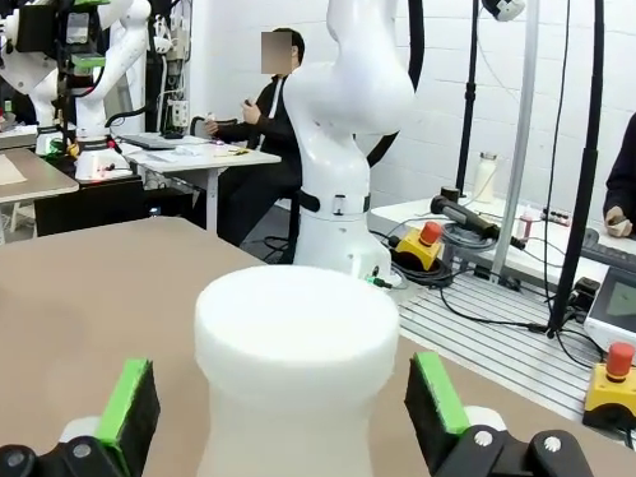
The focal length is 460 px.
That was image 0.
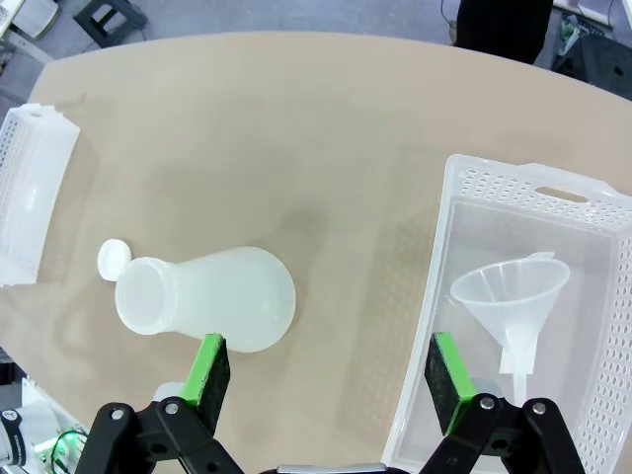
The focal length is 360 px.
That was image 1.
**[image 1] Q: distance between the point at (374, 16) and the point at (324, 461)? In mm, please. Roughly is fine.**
1632 mm

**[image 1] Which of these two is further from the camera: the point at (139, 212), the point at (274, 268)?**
the point at (139, 212)

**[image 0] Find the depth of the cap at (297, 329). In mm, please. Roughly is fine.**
100 mm

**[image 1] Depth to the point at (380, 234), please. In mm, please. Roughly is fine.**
339 mm

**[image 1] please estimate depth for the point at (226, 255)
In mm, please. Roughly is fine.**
307 mm

